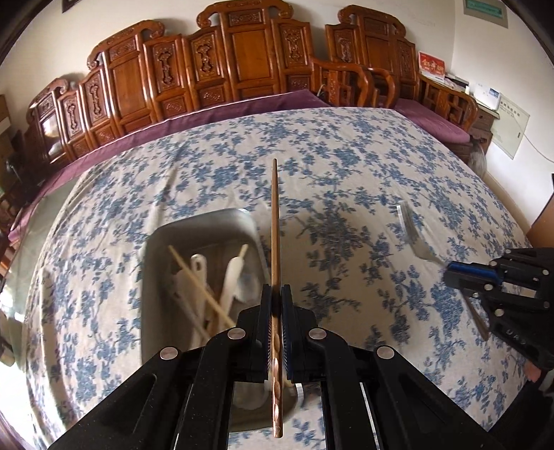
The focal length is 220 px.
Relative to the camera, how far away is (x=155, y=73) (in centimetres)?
83.6

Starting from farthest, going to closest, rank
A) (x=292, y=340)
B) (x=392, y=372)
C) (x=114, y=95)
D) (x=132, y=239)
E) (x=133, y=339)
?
1. (x=114, y=95)
2. (x=132, y=239)
3. (x=133, y=339)
4. (x=292, y=340)
5. (x=392, y=372)

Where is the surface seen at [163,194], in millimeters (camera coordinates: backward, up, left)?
(-343, 56, 198)

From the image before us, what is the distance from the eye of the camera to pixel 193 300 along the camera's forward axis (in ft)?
0.655

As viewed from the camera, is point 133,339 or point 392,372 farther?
point 133,339

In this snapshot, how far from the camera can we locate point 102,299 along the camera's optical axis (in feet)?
0.704

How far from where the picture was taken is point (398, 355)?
60 millimetres

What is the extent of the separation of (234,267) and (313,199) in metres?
0.159

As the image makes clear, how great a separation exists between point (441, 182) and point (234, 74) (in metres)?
1.092

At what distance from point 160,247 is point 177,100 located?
110.1 centimetres

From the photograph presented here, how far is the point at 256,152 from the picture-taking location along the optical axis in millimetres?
411

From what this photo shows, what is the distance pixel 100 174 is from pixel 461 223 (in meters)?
0.805

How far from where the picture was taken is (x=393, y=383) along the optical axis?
0.047 m

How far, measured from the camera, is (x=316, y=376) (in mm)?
63

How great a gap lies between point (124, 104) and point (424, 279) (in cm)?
144.9

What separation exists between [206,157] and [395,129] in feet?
1.596

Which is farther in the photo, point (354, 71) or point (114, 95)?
point (114, 95)

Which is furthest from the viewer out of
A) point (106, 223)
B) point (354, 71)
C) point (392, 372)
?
point (354, 71)

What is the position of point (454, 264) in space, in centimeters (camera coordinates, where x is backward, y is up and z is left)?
(-14.7, -3.3, -16.1)

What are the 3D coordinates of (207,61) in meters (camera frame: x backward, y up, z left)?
(-0.879, 0.873, 0.363)

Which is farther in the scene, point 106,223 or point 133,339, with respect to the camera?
point 106,223

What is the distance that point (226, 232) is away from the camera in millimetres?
248

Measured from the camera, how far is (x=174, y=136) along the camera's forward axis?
51.6 centimetres
